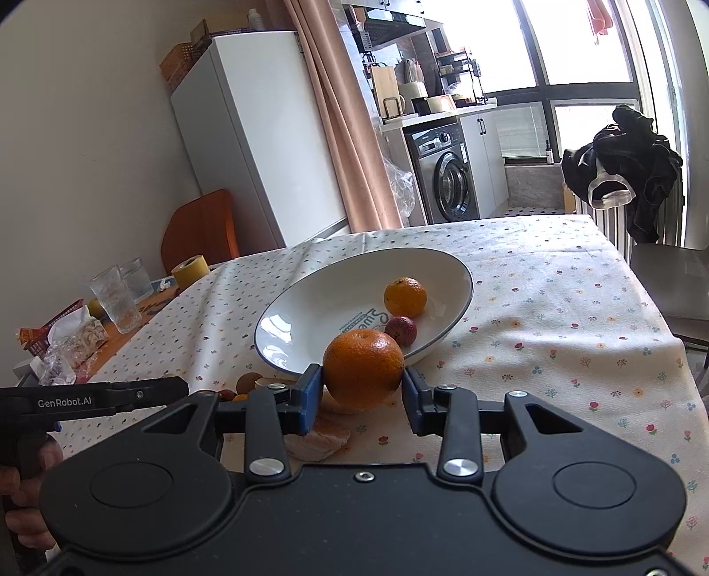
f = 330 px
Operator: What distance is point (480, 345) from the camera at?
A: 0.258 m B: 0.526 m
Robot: A
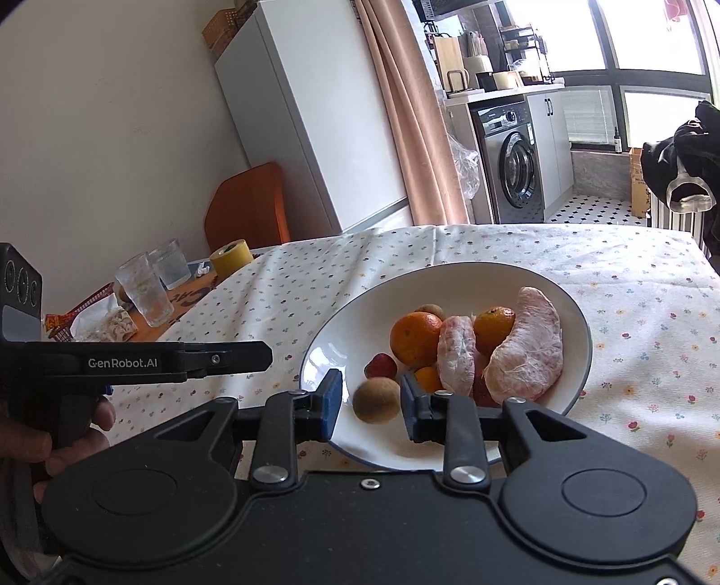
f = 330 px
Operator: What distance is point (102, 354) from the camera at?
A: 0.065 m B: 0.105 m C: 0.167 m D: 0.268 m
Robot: B
